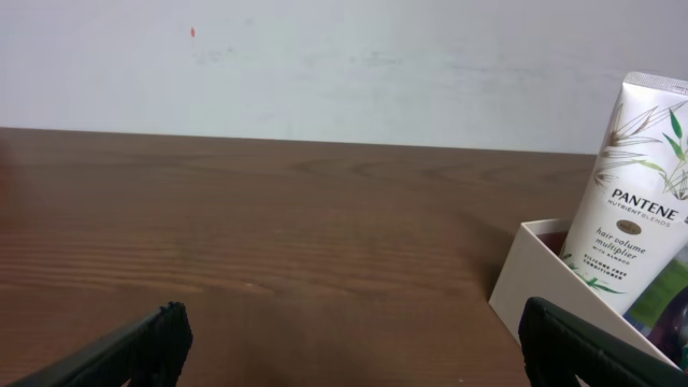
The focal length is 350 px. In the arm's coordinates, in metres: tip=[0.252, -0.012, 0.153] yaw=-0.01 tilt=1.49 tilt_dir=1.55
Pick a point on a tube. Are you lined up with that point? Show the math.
Tube: pixel (627, 237)
Going straight down, the gripper lands: below the image
Gap right in the image ≈ 0.182 m
Gap up in the image ≈ 0.109 m
Image right, in the arm's axes = (cos(yaw), sin(yaw)) = (cos(-0.01), sin(-0.01)) = (1.000, -0.010)
Image up, in the arm's axes = (-sin(yaw), cos(yaw)) = (0.010, 1.000)
Move = gap right · image right + gap up · image up = 0.182 · (1.000, -0.010) + 0.109 · (0.010, 1.000) = (0.183, 0.107) m
Goal = tip + move = (0.252, -0.012) + (0.183, 0.107) = (0.435, 0.095) m
Distance to move = √(0.183² + 0.107²) = 0.212 m
Lined up (within 0.02 m)? 0.212 ≥ 0.02, so no
